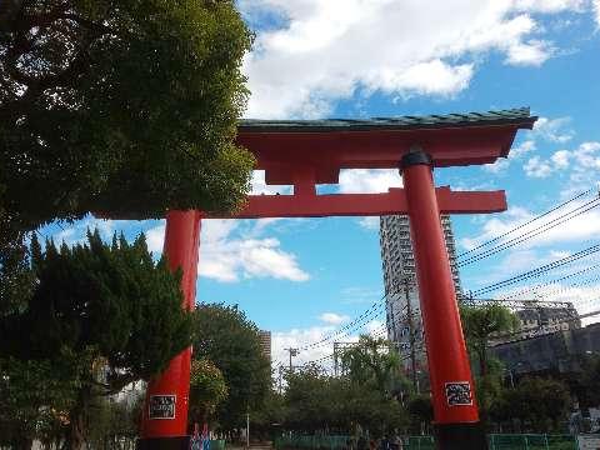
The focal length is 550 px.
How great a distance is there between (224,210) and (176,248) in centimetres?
507

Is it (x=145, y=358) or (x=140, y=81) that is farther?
(x=145, y=358)

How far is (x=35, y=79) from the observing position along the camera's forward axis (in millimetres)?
8239

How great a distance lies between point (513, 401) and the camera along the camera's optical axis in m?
20.0

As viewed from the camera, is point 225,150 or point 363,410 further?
point 363,410

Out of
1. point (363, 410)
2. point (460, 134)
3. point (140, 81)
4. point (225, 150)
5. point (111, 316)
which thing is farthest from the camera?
point (363, 410)

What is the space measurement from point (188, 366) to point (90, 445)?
31.7ft

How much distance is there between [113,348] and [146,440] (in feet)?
9.72

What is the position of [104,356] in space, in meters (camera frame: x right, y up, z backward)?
(-3.83, -2.59, -11.06)

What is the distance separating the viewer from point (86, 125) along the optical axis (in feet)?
24.0

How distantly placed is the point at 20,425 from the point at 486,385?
16.5m

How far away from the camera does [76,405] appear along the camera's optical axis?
11533mm

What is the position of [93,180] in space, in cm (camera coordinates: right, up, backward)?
(-267, 58, -730)

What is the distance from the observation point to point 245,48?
7.78 metres

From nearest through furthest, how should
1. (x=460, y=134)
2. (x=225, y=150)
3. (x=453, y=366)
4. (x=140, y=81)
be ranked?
(x=140, y=81) → (x=225, y=150) → (x=453, y=366) → (x=460, y=134)

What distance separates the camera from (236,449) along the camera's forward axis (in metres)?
49.9

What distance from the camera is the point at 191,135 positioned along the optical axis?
7.97 meters

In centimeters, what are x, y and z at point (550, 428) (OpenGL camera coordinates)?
(938, -760, -2016)

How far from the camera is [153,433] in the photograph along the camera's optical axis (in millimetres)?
12424

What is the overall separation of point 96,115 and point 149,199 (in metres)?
1.74

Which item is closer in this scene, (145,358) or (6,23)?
(6,23)

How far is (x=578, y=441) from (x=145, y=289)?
435 inches

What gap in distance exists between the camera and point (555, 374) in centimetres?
2879
